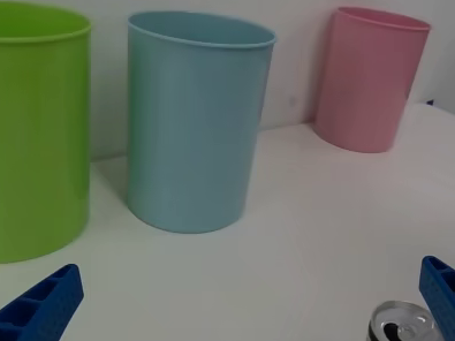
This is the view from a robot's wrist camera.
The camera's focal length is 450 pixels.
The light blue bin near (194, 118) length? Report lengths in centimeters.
27.0 centimeters
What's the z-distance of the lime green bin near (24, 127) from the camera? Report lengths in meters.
0.388 meters
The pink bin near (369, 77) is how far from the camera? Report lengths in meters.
0.740 meters
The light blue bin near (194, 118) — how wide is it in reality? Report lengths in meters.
0.145 meters
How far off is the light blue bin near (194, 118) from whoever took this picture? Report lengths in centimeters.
45.7 centimeters
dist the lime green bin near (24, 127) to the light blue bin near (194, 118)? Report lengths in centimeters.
15.4 centimeters
